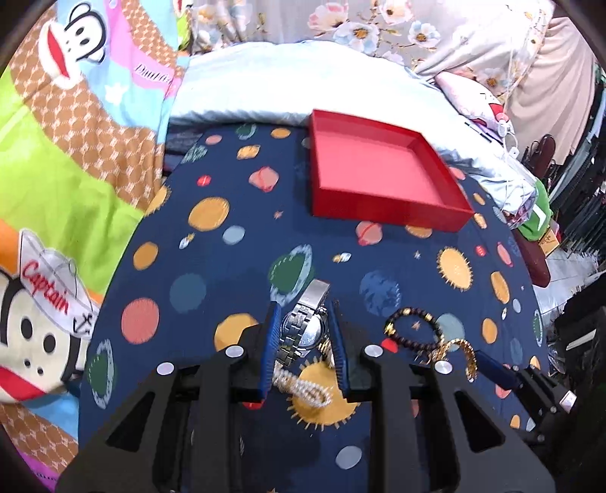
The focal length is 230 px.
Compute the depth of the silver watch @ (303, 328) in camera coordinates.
It's roughly 11.6 centimeters from the lens.

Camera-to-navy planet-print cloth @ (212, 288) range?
Roughly 21.8 centimeters from the viewpoint.

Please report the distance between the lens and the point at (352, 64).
76.3 centimeters.

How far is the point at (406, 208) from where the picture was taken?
About 27.3 centimeters.

